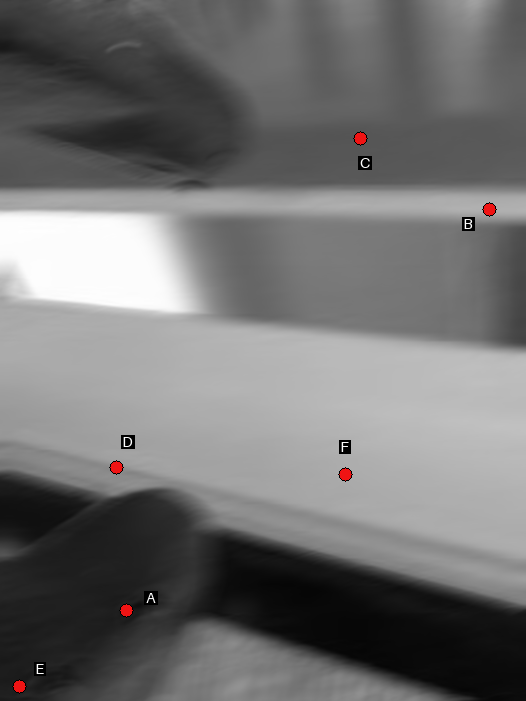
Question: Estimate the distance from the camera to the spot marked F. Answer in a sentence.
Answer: From where the picture was taken, the spot marked F is about 14.0 cm away.

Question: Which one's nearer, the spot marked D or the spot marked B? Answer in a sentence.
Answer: Of the spot marked B and the spot marked D, the one nearer the lens is the spot marked D.

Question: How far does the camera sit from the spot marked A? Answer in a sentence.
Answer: The spot marked A lies at roughly 7.7 cm from the camera.

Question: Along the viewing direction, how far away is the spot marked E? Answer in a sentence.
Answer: The z-distance from the camera to the spot marked E is 6.6 cm.

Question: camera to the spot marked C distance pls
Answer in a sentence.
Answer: In this image, the depth of the spot marked C is roughly 20.1 cm.

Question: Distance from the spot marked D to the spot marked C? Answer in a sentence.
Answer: The spot marked C and the spot marked D sit about 11.9 cm from each other.

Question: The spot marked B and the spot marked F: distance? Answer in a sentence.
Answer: The real-world distance between the spot marked B and the spot marked F is approximately 9.2 cm.

